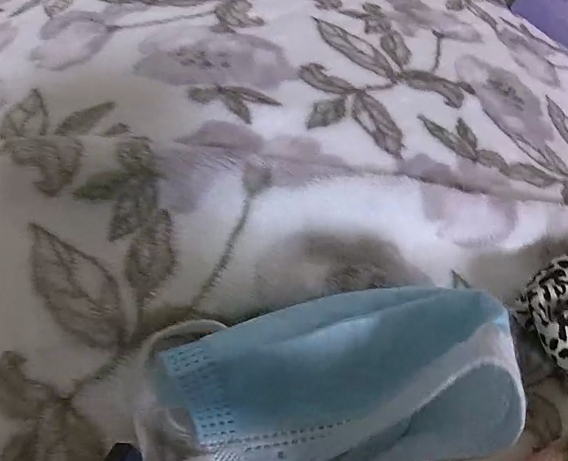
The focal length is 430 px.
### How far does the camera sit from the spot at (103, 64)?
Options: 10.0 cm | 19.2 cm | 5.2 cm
19.2 cm

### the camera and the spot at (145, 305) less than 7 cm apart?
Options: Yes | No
No

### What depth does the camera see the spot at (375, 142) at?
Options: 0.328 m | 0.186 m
0.186 m

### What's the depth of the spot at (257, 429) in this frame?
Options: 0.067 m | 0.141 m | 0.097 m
0.097 m

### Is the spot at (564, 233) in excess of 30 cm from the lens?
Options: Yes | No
No

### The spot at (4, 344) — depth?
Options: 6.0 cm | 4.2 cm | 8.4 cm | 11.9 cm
11.9 cm

